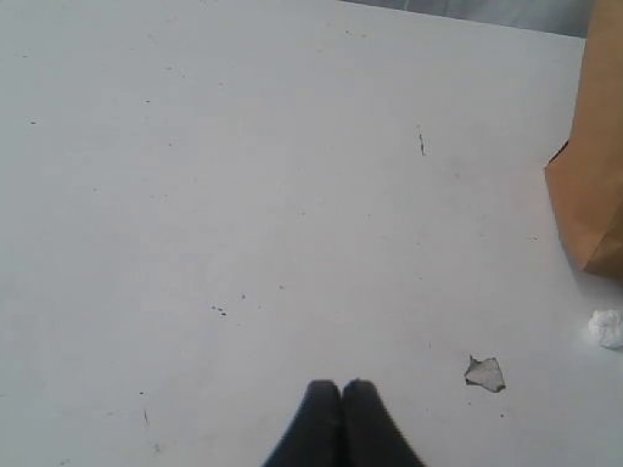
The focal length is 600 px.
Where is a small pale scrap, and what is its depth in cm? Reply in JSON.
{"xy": [484, 373], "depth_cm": 31.0}
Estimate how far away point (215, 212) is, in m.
0.37
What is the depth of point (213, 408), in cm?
27.4
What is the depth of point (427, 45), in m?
0.60
